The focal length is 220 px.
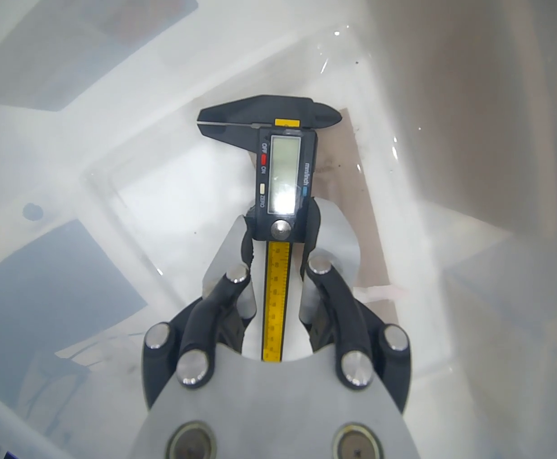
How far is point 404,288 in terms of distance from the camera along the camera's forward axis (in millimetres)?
153

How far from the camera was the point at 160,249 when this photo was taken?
0.455 feet

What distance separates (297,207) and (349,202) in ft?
0.125

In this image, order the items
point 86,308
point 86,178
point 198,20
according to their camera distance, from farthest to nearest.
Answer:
point 86,308, point 86,178, point 198,20

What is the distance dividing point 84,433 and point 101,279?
0.227 metres

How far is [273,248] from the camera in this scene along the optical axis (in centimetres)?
12.5

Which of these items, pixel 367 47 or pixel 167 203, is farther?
pixel 167 203

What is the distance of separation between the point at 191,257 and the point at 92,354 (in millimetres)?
133

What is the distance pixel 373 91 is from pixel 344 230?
76 millimetres

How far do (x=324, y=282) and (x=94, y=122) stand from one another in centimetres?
14.5

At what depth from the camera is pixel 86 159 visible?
118mm

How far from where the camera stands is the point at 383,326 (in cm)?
7.2

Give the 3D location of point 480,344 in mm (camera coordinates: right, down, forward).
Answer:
(134, 77, 136)

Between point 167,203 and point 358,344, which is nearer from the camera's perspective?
point 358,344

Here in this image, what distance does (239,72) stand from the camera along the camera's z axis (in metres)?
0.105

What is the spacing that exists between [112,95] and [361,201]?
151mm

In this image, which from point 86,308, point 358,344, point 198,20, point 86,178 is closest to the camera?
point 358,344

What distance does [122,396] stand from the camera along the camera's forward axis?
0.191 m

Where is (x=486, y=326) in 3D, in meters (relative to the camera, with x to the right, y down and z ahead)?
(0.125, 0.058, 0.122)

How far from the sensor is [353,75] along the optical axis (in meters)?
0.106

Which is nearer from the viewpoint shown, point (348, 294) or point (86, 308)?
point (348, 294)

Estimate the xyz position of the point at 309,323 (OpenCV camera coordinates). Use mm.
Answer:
(13, 39, 92)

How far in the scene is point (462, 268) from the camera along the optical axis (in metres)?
0.124
